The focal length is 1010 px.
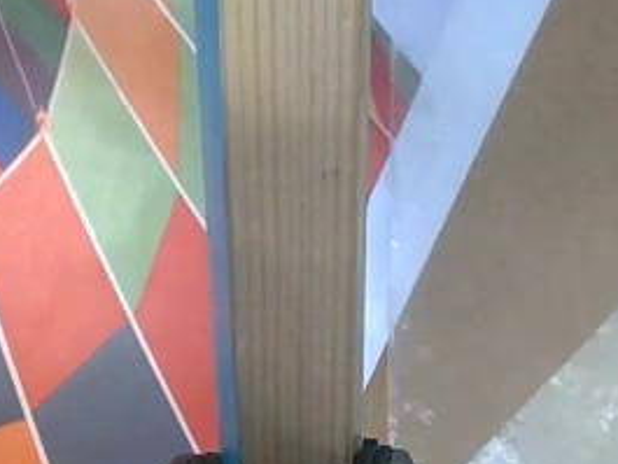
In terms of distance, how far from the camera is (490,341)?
0.222m

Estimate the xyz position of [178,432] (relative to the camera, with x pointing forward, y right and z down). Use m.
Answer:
(0.230, -0.030, 0.046)

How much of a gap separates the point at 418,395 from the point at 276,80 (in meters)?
0.138

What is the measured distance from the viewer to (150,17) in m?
0.194

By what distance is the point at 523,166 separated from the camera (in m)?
0.206

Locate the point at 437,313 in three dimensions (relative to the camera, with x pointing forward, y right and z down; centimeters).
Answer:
(21.9, 2.8, 1.8)

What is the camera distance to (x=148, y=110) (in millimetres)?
201

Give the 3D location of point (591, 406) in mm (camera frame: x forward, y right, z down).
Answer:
(232, 67, 41)

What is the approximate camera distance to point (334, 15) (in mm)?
99

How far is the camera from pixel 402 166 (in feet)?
0.674

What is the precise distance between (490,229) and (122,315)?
0.081 m

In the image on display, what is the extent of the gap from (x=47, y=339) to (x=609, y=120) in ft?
0.420

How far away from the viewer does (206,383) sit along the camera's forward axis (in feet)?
0.737

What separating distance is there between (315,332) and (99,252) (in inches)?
4.32

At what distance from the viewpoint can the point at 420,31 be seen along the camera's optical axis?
0.195 metres

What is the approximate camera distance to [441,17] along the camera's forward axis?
0.194m

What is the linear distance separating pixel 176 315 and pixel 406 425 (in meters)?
0.059
